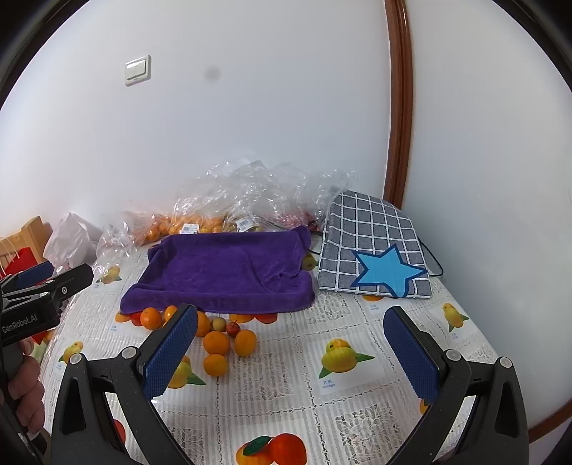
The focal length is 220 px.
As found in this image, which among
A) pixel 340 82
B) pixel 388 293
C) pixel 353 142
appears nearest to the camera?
pixel 388 293

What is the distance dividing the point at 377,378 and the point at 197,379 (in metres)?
0.256

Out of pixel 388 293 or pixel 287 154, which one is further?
pixel 287 154

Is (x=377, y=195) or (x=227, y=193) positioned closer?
(x=227, y=193)

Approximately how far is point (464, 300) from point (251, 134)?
0.742 metres

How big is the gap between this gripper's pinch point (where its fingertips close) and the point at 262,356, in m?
0.215

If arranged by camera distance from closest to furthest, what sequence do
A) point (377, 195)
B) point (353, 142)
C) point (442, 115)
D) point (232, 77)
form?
point (442, 115)
point (232, 77)
point (353, 142)
point (377, 195)

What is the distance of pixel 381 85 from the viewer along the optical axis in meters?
0.531

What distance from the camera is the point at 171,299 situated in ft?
1.133

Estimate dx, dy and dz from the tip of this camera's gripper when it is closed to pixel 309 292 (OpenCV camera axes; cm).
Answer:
(3.1, 4.9, 24.4)

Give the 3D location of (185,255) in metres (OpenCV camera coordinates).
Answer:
(-0.255, 0.030, 0.494)

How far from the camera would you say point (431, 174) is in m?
0.522

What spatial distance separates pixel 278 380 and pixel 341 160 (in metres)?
0.625

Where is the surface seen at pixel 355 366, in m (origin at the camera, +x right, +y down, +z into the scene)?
(0.095, 0.177, 0.273)

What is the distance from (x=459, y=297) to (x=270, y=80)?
78.7 cm

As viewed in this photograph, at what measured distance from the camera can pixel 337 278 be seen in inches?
15.96

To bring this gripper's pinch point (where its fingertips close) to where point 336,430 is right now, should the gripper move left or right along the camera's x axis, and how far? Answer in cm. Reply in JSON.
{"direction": "right", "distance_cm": 5.6}

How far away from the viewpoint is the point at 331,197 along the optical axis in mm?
523

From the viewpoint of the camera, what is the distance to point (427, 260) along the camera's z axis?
55.0 centimetres

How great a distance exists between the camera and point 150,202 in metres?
0.608

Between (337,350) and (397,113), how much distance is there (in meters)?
0.685

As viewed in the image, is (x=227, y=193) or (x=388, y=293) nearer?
(x=388, y=293)

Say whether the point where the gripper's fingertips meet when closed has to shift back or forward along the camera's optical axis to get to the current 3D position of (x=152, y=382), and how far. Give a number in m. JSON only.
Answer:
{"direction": "back", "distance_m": 0.073}

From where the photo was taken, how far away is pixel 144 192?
589mm

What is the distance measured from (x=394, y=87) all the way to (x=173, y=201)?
31.66 inches

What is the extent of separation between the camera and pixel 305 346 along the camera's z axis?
0.310 meters

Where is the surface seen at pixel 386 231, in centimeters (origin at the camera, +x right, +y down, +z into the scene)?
(24.0, -2.9, 51.0)
